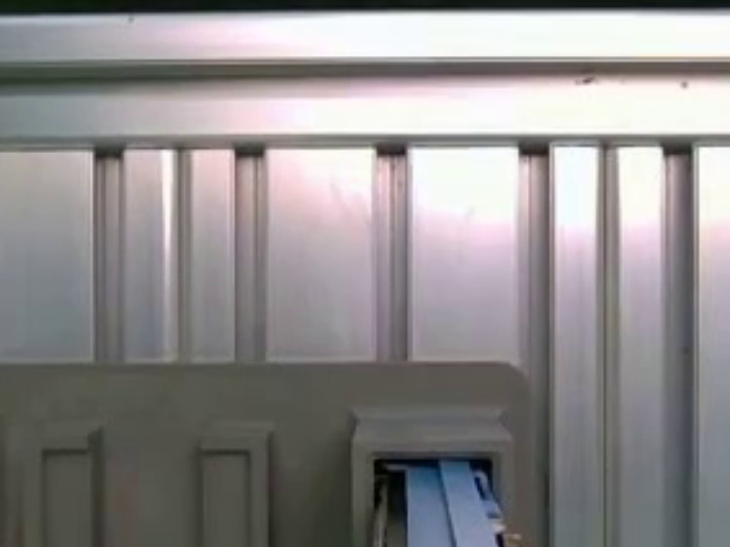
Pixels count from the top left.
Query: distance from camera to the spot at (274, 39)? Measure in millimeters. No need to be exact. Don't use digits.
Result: two hundred eighty-four millimetres
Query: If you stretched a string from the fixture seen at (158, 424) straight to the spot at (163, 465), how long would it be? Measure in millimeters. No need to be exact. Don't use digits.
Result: eleven millimetres
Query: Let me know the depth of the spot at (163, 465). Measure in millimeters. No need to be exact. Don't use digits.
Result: two hundred seventy-seven millimetres
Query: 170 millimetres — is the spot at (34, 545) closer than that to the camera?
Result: nope
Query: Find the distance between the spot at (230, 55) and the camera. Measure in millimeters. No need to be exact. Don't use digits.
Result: two hundred eighty-five millimetres
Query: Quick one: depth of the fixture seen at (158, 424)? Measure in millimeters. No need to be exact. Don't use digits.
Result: two hundred seventy-seven millimetres
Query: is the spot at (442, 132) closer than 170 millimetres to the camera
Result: nope
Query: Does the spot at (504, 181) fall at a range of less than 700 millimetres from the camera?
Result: yep
